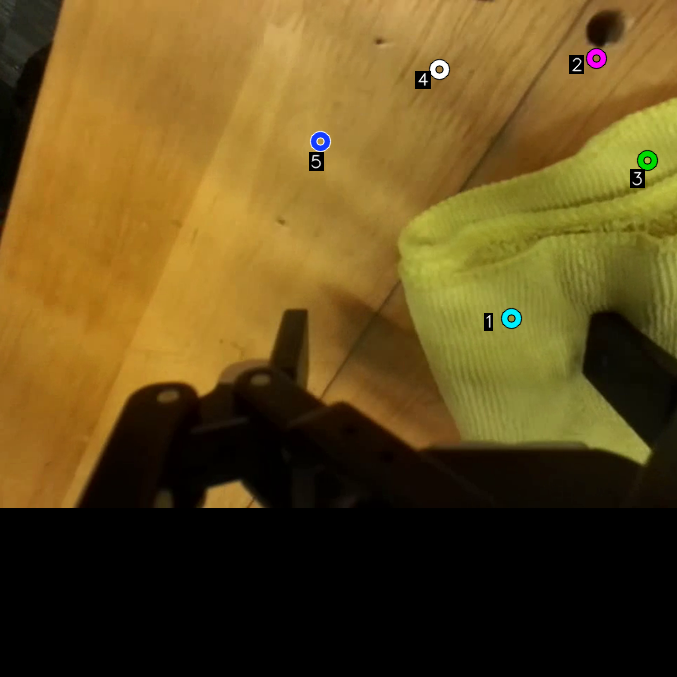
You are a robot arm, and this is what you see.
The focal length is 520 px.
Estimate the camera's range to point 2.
Close to 138 mm.
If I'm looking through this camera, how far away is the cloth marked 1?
It's 149 mm away.
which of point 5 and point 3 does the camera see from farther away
Point 5 is the more distant one.
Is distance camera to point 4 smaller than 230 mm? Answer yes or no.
yes
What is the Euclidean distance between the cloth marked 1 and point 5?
Roughly 80 mm in a straight line.
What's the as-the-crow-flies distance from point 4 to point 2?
It comes to 42 mm.
